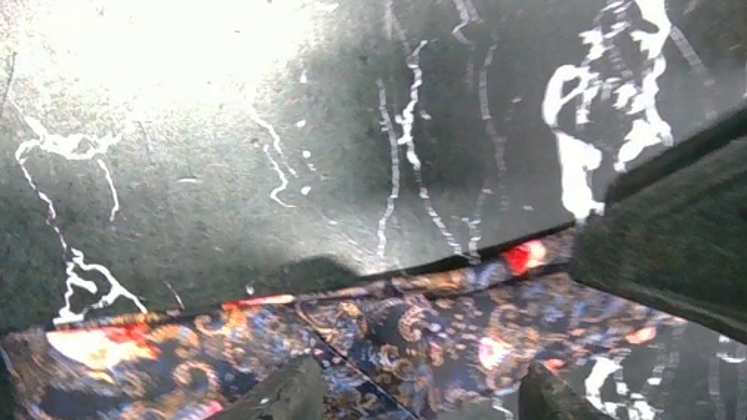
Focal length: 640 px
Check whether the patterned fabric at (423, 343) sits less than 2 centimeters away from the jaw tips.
no
